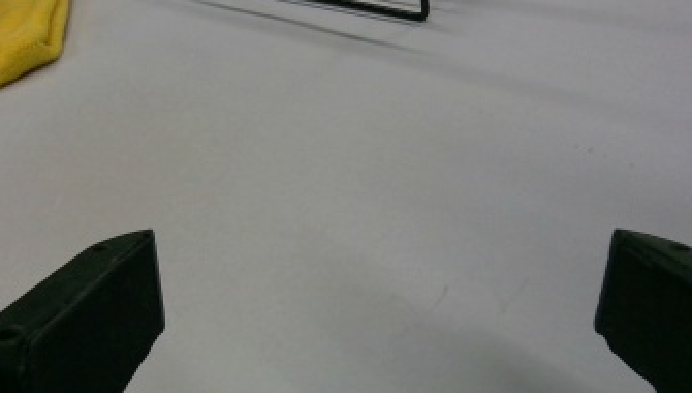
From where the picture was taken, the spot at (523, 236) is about 15.4 cm away.
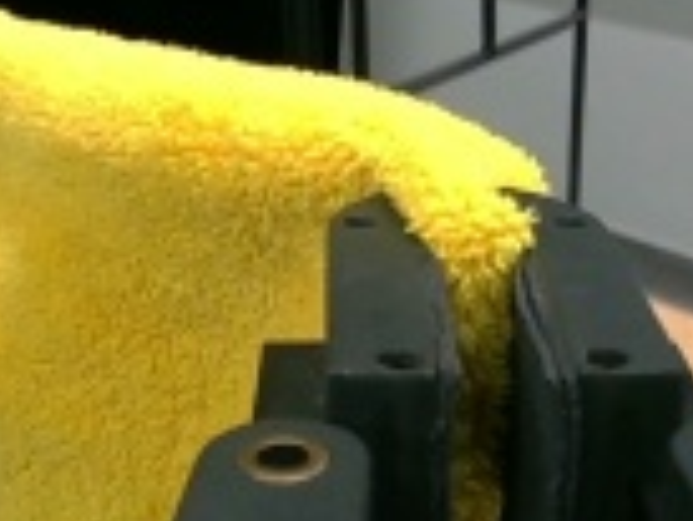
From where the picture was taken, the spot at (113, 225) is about 15.2 cm away.
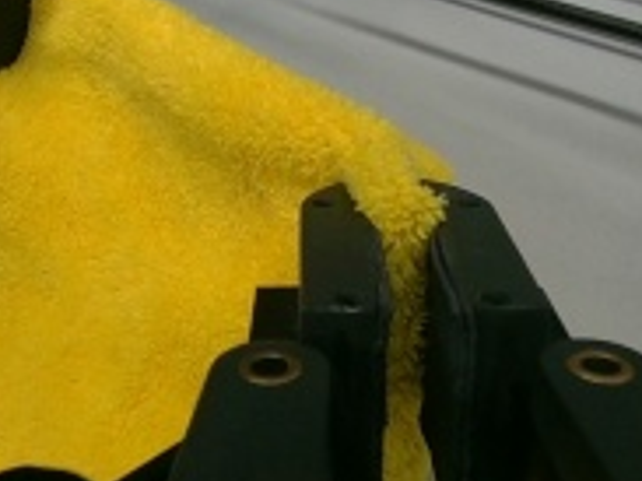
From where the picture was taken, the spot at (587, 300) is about 16.0 cm away.
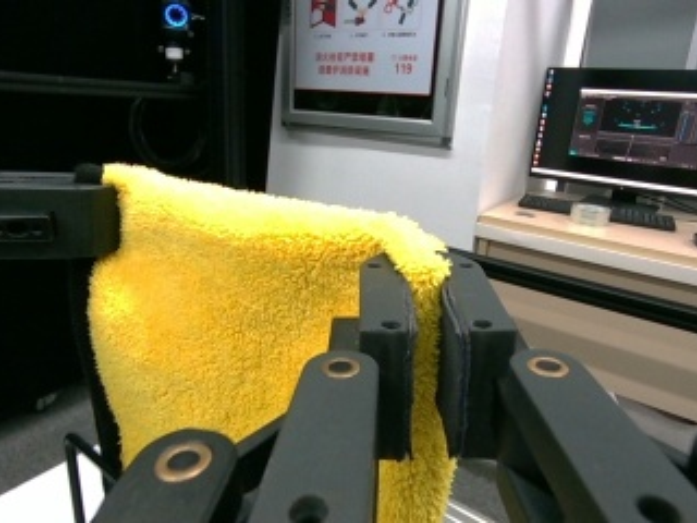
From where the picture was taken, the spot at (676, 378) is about 112.0 cm away.
